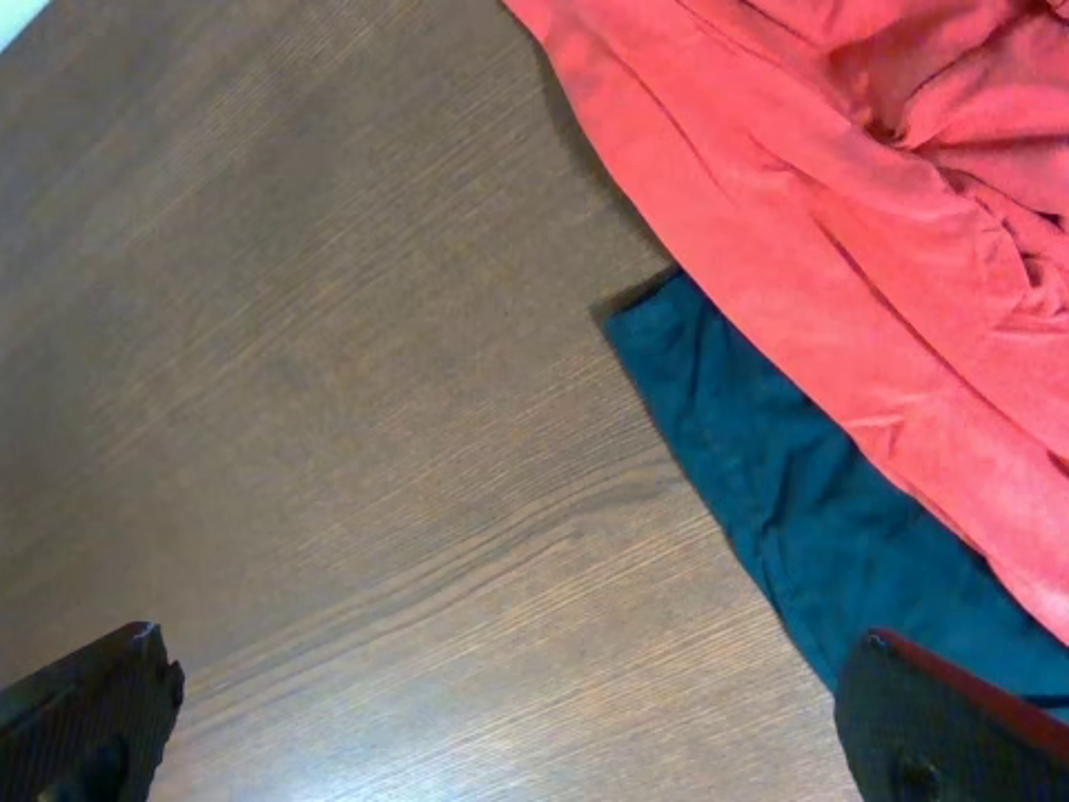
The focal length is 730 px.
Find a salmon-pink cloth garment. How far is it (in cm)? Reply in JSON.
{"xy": [916, 168], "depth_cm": 27.4}
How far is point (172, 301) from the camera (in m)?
0.417
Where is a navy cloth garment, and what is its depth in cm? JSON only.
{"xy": [856, 564], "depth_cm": 31.9}
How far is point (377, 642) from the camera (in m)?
0.404
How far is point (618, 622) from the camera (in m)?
0.366
